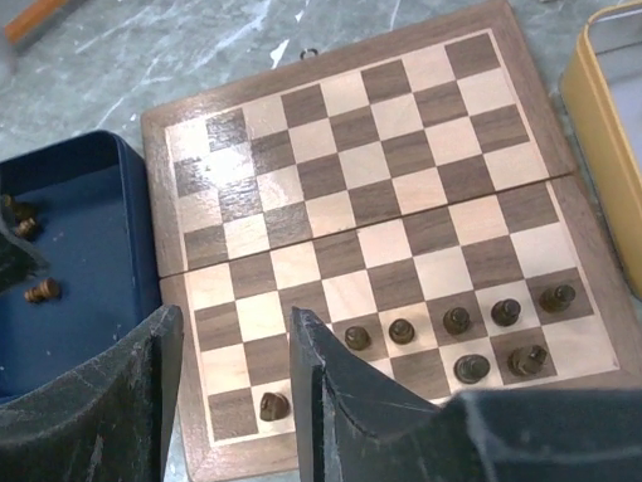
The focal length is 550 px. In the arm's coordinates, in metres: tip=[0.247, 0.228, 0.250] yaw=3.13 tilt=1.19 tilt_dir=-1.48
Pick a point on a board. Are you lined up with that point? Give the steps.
Board: at (366, 196)
Going straight down, the gripper lands at: (334, 381)
Offset right in the picture ~ 0.028 m
Offset up in the picture ~ 0.123 m
Picture right, in the arm's axes = (cos(yaw), sin(yaw)) = (cos(3.13), sin(3.13)) = (-1.000, 0.012)
Picture up, in the arm's axes = (-sin(yaw), cos(yaw)) = (-0.012, -1.000)
Move = offset right * picture right + offset up * picture up = 0.028 * (-1.000, 0.012) + 0.123 * (-0.012, -1.000) = (-0.029, -0.123) m
New position = tip + move = (0.247, 0.228) + (-0.029, -0.123) = (0.218, 0.105) m
Distance to move = sqrt((-0.029)**2 + (-0.123)**2) = 0.126 m
Lined up (within 0.02 m)? 0.126 >= 0.02, so no
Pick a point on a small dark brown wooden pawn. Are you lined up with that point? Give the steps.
Small dark brown wooden pawn: at (275, 408)
Going straight down, the gripper lands at: (334, 381)
Offset right in the picture ~ -0.034 m
Offset up in the picture ~ -0.017 m
Picture right, in the arm's axes = (cos(yaw), sin(yaw)) = (cos(3.13), sin(3.13)) = (-1.000, 0.012)
Picture up, in the arm's axes = (-sin(yaw), cos(yaw)) = (-0.012, -1.000)
Move = offset right * picture right + offset up * picture up = -0.034 * (-1.000, 0.012) + (-0.017) * (-0.012, -1.000) = (0.034, 0.017) m
New position = tip + move = (0.247, 0.228) + (0.034, 0.017) = (0.281, 0.245) m
Distance to move = sqrt(0.034**2 + 0.017**2) = 0.038 m
Lined up (within 0.02 m)? 0.038 >= 0.02, so no
